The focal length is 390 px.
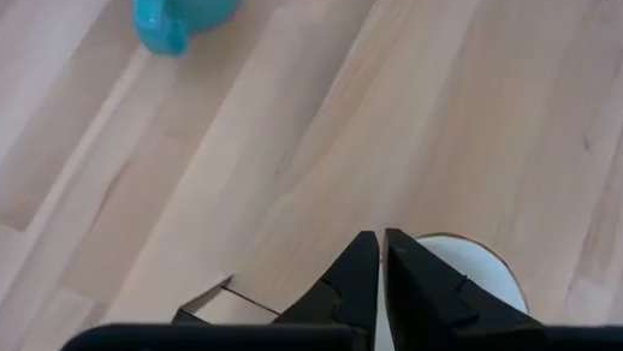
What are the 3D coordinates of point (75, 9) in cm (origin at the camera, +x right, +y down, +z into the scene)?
(-22.1, -15.6, 37.9)

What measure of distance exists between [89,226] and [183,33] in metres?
0.187

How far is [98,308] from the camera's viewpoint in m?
0.337

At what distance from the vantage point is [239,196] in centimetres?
35.9

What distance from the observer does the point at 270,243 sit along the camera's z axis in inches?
12.21

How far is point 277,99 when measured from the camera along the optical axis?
37.6cm

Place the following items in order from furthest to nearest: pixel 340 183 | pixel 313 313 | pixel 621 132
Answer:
pixel 621 132
pixel 340 183
pixel 313 313

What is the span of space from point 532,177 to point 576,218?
0.202ft

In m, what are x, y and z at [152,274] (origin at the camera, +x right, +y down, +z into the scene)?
(-0.138, 0.086, 0.344)

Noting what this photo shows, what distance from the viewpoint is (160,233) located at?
350mm

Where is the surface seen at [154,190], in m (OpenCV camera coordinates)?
(-0.140, 0.014, 0.355)

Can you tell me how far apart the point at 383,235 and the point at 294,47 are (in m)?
0.202

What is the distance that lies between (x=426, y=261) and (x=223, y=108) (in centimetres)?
31.8

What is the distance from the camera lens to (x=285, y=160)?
14.46 inches

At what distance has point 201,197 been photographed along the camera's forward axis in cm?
35.7

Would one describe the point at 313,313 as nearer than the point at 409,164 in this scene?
Yes

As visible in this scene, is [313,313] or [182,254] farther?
[182,254]

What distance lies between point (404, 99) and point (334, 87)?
62 millimetres

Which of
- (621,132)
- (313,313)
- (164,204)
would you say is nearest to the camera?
(313,313)

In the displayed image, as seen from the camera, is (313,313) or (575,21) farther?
(575,21)

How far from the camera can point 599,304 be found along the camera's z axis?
0.363 m

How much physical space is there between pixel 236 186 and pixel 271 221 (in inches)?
2.55

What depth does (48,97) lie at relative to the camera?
364 millimetres
